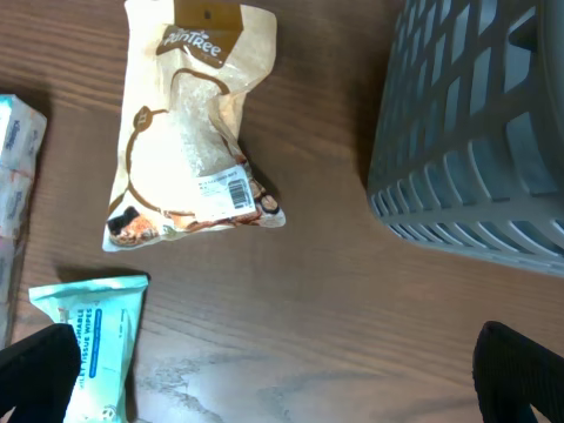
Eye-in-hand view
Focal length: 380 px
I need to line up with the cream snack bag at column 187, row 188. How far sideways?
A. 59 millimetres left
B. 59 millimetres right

A. 59 millimetres left

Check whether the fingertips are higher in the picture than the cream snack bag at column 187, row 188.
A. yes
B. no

B. no

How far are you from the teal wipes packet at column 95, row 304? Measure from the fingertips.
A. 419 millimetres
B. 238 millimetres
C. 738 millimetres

B. 238 millimetres

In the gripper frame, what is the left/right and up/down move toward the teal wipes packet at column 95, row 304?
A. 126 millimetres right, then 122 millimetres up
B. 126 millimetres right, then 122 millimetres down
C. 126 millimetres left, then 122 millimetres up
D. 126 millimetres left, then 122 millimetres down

D. 126 millimetres left, then 122 millimetres down

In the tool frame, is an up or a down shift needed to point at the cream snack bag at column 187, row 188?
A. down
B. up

A. down

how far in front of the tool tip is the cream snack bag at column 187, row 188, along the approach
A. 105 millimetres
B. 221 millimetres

B. 221 millimetres

